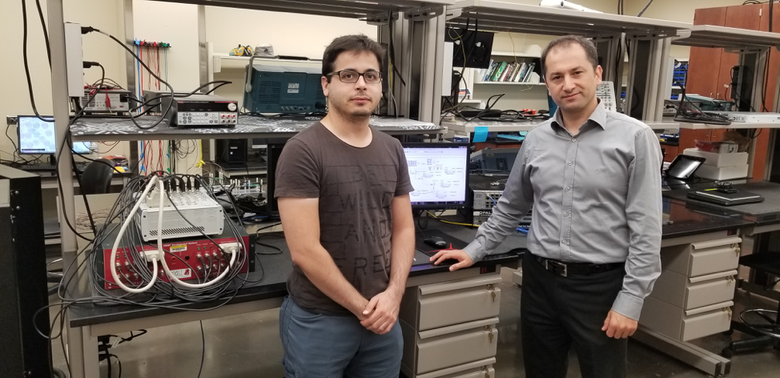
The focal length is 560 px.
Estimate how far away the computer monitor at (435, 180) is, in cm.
240.8
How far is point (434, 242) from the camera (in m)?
2.209
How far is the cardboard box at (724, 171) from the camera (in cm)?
372.5
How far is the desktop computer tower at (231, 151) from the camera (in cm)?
450.8
